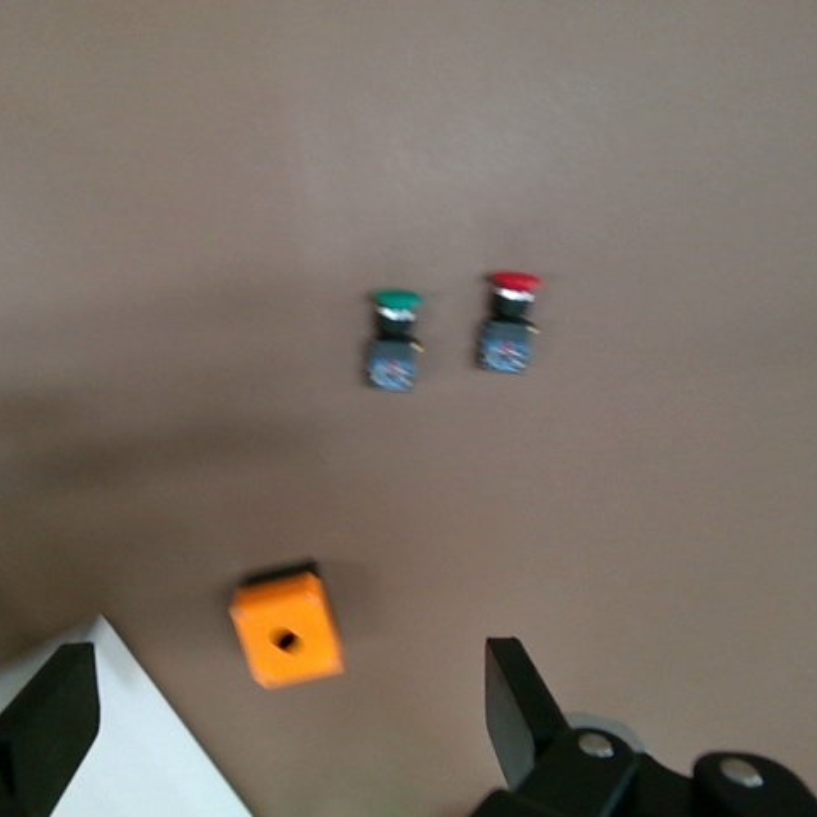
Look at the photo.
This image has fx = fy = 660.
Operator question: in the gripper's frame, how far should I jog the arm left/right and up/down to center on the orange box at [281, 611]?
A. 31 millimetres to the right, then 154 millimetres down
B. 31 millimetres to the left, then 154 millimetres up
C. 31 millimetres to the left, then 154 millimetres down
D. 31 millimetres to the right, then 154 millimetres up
C

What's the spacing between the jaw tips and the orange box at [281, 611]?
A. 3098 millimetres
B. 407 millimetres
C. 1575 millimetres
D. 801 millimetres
B

